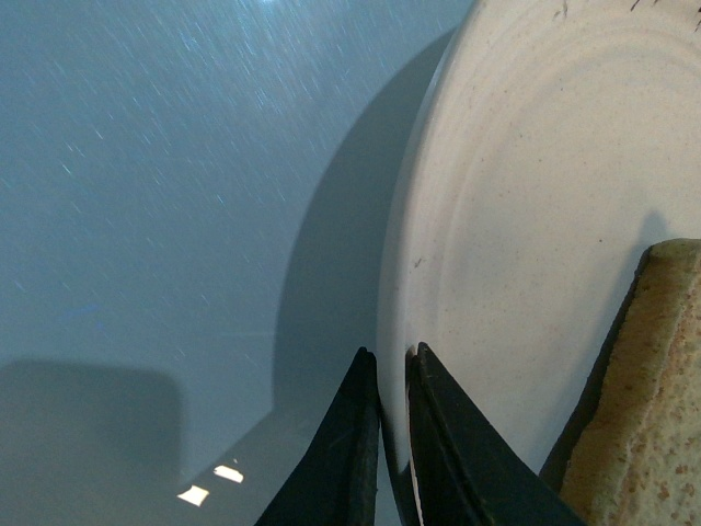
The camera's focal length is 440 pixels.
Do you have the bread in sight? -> yes
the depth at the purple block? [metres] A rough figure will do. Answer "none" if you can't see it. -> none
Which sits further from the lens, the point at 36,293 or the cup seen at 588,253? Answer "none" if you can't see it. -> none
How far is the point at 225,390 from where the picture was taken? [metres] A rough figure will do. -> 0.10
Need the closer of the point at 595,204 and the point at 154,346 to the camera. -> point at 154,346
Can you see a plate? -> yes
